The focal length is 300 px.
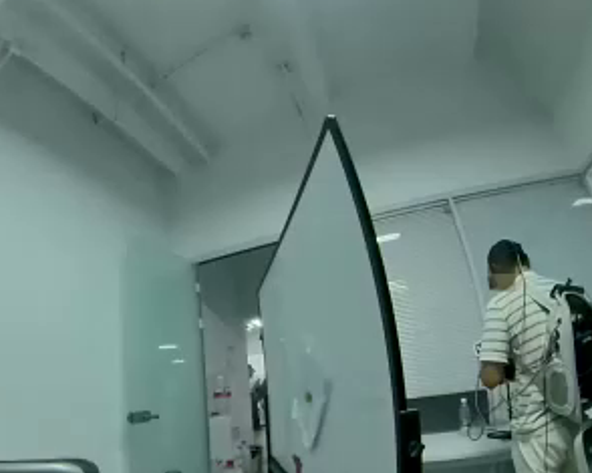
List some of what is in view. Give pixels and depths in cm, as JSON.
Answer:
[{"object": "board", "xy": [329, 351], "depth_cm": 70.2}]

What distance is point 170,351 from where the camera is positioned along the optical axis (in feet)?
6.79

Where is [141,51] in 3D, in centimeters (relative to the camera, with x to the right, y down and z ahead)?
(-102.7, -150.2, 210.2)

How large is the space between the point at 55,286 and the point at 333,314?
157.6 cm

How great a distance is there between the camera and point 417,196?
8.469 feet

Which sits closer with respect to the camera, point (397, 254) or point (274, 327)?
point (274, 327)

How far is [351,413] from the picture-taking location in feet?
1.88

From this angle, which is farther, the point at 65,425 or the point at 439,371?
the point at 439,371

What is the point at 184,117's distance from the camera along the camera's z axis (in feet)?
9.10

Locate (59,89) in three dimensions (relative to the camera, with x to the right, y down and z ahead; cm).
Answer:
(-170.9, -132.2, 194.1)

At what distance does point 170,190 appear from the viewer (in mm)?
3092

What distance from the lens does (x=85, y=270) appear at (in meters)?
1.63

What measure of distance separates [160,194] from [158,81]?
1.06m

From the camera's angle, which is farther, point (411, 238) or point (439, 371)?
point (411, 238)

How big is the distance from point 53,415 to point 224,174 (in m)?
2.56

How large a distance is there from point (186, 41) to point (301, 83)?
3.368 ft

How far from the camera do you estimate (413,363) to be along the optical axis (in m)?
2.13

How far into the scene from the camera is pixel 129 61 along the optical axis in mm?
2108
